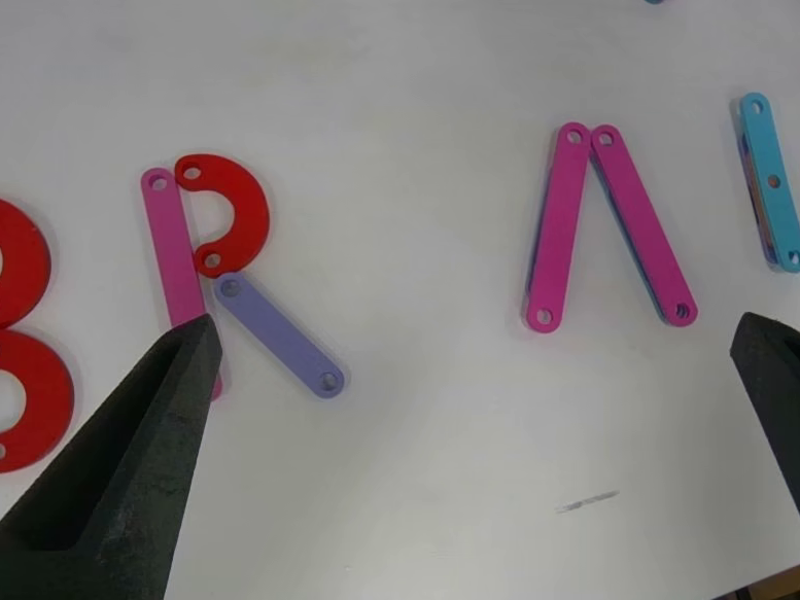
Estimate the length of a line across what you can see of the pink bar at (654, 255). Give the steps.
Actual span ≈ 13.2 cm
Endpoints: (599, 126), (685, 326)
Span in pixels = √((685 - 599)² + (326 - 126)²) = 218 px
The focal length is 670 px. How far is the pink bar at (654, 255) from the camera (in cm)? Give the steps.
Depth = focal length × actual span / span in pixels = 670 × 13.2 / 218 = 40.6 cm
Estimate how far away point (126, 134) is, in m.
0.36
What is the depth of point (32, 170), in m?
0.35
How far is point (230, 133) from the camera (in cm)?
37.3
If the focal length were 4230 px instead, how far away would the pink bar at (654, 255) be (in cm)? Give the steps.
Depth = focal length × actual span / span in pixels = 4230 × 13.2 / 218 = 256.1 cm
